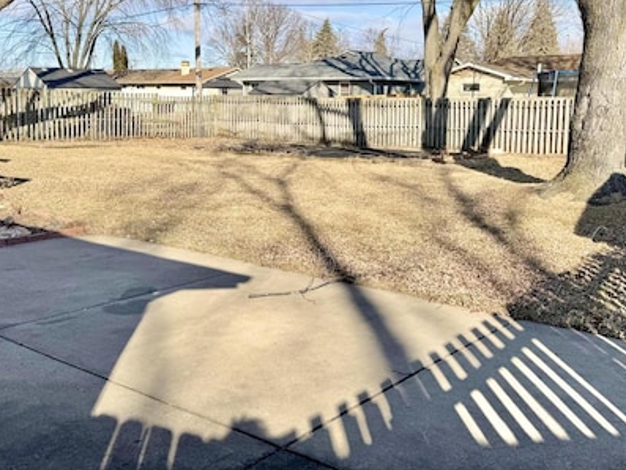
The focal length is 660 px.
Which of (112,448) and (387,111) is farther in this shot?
(387,111)

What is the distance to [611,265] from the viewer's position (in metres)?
5.99

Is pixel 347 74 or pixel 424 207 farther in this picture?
pixel 347 74

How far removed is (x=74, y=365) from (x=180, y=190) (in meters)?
6.95

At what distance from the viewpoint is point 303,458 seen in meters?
2.90

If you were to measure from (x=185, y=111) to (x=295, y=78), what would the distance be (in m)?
18.5

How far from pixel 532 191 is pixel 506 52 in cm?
4961

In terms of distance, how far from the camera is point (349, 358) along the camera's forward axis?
401 centimetres

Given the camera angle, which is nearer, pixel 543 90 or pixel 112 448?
pixel 112 448

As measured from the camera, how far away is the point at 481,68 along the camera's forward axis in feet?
125

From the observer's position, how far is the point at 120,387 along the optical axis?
366 centimetres

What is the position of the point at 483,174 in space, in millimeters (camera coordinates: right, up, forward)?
(3457, 1231, 13126)

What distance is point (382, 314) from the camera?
15.9 feet

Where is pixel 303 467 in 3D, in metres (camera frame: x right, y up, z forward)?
(-0.03, -0.95, 2.82)

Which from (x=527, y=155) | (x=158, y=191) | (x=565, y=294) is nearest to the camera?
(x=565, y=294)

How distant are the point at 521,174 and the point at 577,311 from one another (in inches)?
359

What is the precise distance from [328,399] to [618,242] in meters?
4.75

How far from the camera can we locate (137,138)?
23219 millimetres

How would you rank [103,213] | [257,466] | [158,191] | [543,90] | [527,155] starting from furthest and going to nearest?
[543,90] → [527,155] → [158,191] → [103,213] → [257,466]

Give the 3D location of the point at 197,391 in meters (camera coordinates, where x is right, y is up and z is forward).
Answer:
(-0.59, -0.81, 3.59)

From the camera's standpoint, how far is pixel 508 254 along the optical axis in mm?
6469

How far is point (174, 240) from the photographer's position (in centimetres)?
733

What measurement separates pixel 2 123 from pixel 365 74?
80.3ft
